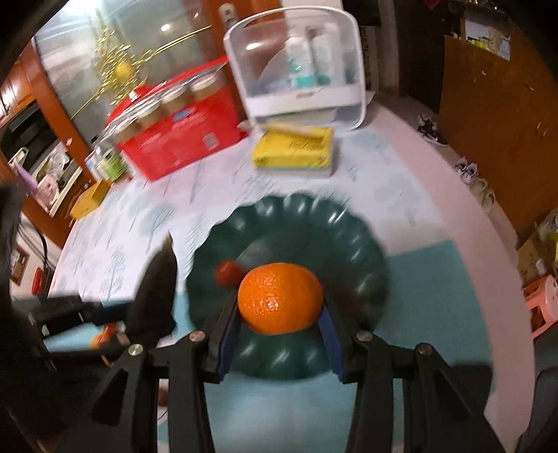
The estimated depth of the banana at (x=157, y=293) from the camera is 5.0 inches.
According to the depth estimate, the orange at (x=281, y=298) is 3.7 inches from the camera.
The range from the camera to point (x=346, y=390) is 6.6 inches.
